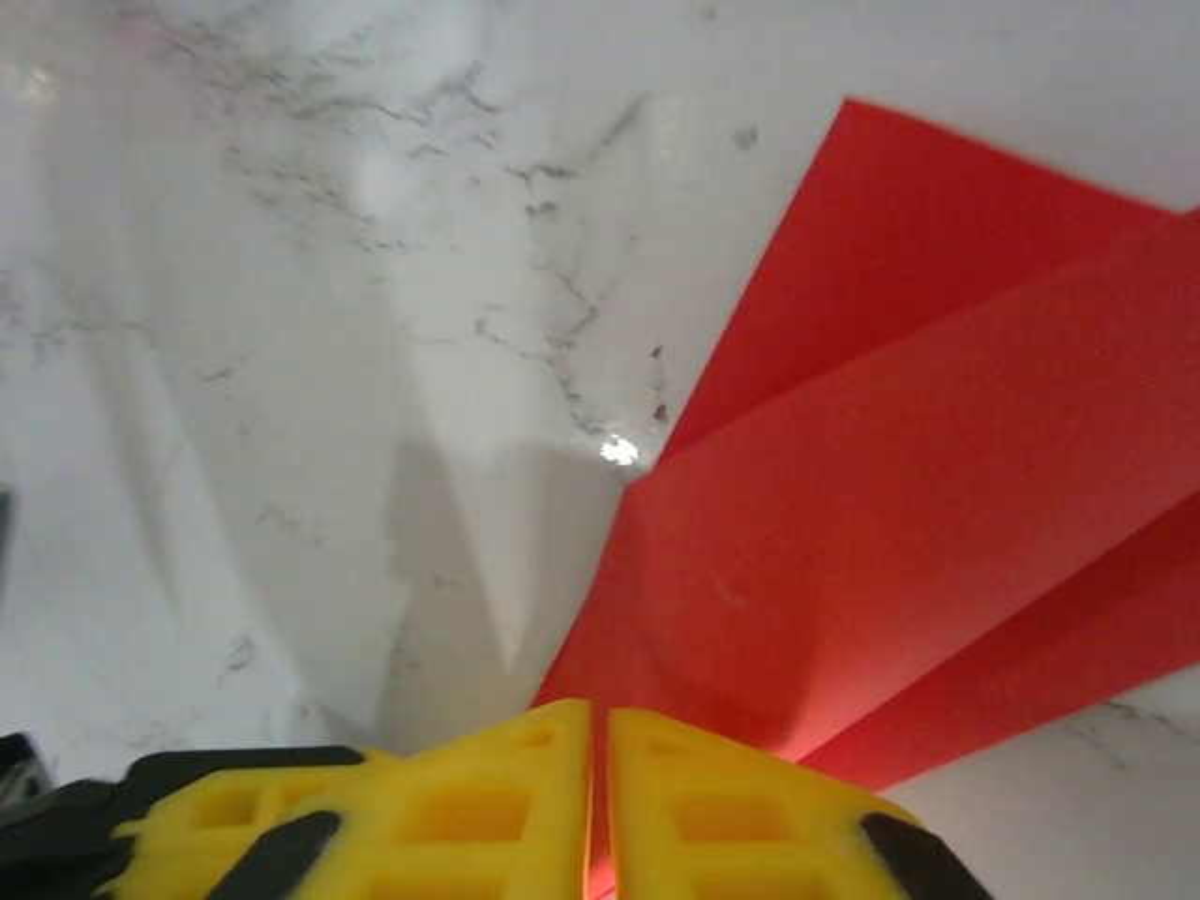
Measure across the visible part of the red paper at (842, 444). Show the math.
Actual span ≈ 5.6 cm
Edges: (708, 369), (1070, 573)
Span in pixels = sqrt((1070 - 708)^2 + (573 - 369)^2) = 416 px
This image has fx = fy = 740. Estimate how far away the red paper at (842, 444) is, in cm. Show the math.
Distance from the camera = focal length * actual span / span in pixels = 740 * 5.6 / 416 = 10.0 cm
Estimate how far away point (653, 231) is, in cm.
12.2
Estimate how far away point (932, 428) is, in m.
0.093
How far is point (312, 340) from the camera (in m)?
0.169
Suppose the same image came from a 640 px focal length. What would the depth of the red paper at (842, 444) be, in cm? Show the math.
Distance from the camera = focal length * actual span / span in pixels = 640 * 5.6 / 416 = 8.6 cm
